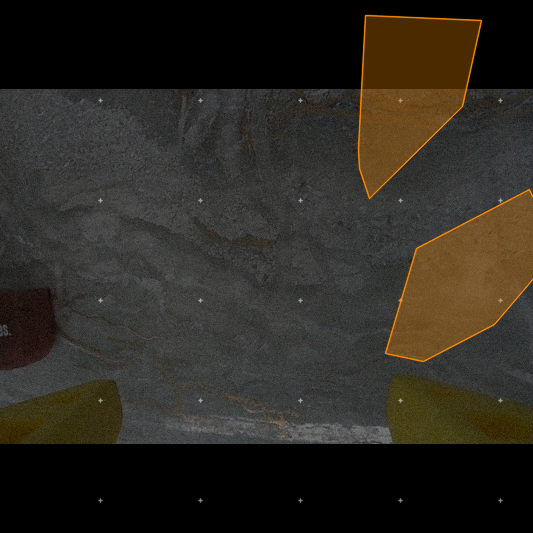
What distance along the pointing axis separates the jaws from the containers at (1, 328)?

7.7 cm forward.

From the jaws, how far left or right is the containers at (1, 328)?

12.5 cm left to line up with the containers at (1, 328).

